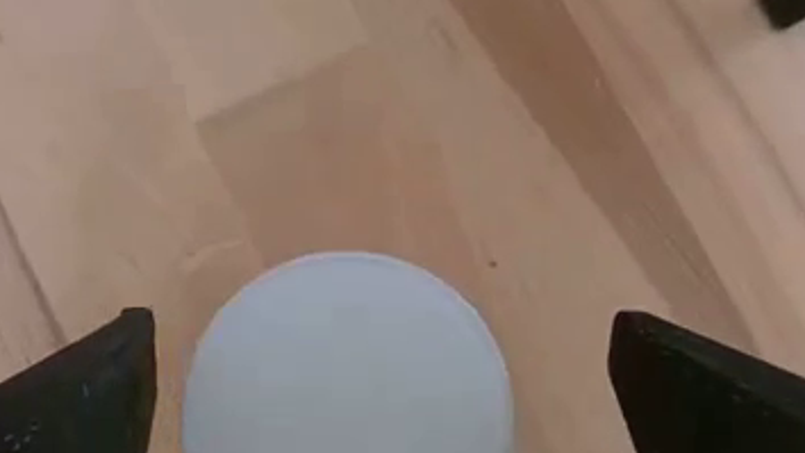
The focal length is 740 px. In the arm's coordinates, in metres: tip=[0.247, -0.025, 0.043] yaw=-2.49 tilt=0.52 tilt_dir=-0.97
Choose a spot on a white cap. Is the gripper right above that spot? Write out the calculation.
White cap: pixel (349, 417)
Where the gripper would land: (399, 335)
Offset right in the image ≈ -0.007 m
Offset up in the image ≈ -0.011 m
Image right, in the arm's axes = (cos(yaw), sin(yaw)) = (cos(-2.49), sin(-2.49)) = (-0.795, -0.606)
Image up, in the arm's axes = (-sin(yaw), cos(yaw)) = (0.606, -0.795)
Move = offset right × image right + offset up × image up = -0.007 × (-0.795, -0.606) + (-0.011) × (0.606, -0.795) = (-0.001, 0.013) m
New position = tip + move = (0.247, -0.025) + (-0.001, 0.013) = (0.246, -0.012) m
Distance to move = √((-0.001)² + 0.013²) = 0.013 m
Lined up (within 0.02 m)? 0.013 < 0.02, so yes
